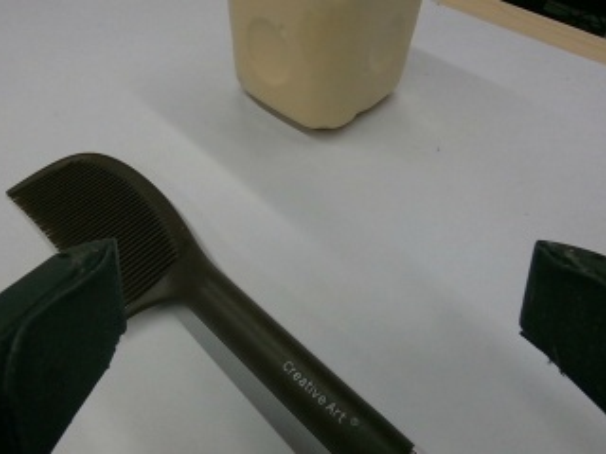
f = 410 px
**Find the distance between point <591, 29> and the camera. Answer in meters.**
~1.554 m

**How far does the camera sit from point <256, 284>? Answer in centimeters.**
~17.2 cm

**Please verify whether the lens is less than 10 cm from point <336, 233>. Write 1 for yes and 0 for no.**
0

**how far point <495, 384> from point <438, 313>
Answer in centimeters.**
~3.2 cm

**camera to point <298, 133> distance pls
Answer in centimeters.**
~23.4 cm

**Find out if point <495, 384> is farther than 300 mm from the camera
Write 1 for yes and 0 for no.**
0

